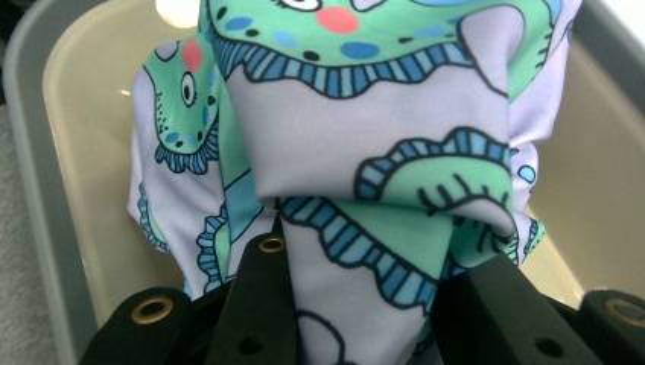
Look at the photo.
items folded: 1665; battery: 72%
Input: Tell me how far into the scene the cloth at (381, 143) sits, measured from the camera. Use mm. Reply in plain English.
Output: Looks like 54 mm.
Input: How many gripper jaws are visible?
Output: Two
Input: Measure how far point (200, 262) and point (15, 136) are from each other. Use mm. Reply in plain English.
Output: I'd say 76 mm.
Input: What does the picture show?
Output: A black gripper holds a lavender fabric item printed with green cartoon creatures over a beige bin with a grey rim.
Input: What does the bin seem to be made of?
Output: It seems to be made of plastic.
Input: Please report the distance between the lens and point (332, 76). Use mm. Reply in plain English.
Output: 58 mm or so.
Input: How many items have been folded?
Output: 1665 items
